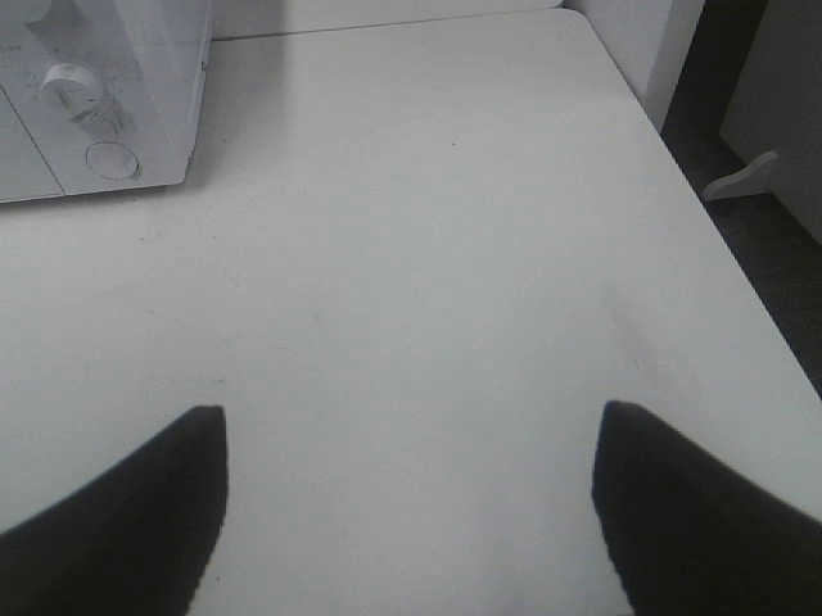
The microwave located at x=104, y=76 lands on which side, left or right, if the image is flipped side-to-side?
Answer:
Right.
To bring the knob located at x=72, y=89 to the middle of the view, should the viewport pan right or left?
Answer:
Left.
